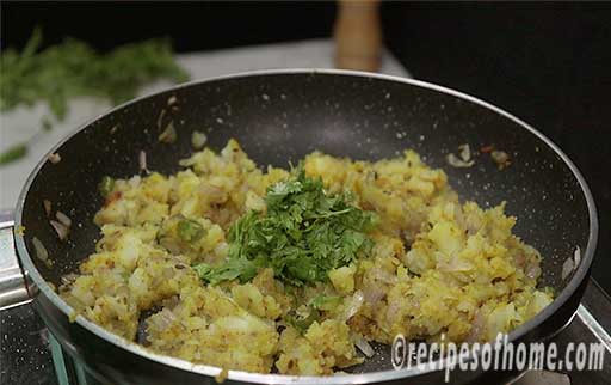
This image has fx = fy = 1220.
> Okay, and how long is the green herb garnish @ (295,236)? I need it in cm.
roughly 7.8 cm
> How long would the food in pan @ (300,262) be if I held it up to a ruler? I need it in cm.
roughly 19.9 cm
